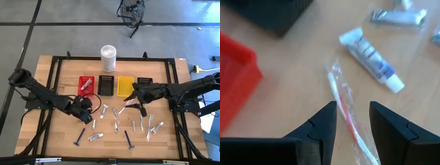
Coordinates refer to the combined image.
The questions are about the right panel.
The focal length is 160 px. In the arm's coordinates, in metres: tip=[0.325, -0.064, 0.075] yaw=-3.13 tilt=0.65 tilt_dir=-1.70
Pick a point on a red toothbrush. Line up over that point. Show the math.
Red toothbrush: at (339, 91)
Spot straight below the gripper: (339, 116)
Error right in the picture ≈ 0.000 m
Error up in the picture ≈ 0.031 m
Picture right, in the arm's axes = (cos(yaw), sin(yaw)) = (cos(-3.13), sin(-3.13)) = (-1.000, -0.012)
Picture up, in the arm's axes = (-sin(yaw), cos(yaw)) = (0.012, -1.000)
Move = error right * picture right + error up * picture up = 0.000 * (-1.000, -0.012) + 0.031 * (0.012, -1.000) = (0.000, -0.031) m
New position = tip + move = (0.325, -0.064) + (0.000, -0.031) = (0.325, -0.095) m
Length of the move = sqrt(0.000^2 + (-0.031)^2) = 0.031 m
Lined up before moving (within 0.02 m)? 0.031 >= 0.02, so no
